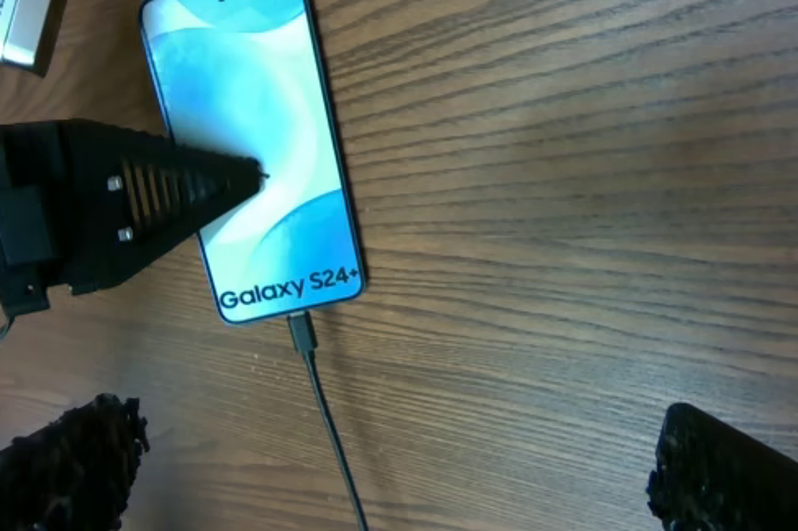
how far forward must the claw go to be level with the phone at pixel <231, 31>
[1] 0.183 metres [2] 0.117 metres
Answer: [1]
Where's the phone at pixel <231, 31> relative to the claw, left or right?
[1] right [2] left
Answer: [2]
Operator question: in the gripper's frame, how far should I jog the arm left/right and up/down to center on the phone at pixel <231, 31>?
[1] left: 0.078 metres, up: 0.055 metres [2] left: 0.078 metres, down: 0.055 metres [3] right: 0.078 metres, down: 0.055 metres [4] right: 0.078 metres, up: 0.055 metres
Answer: [1]
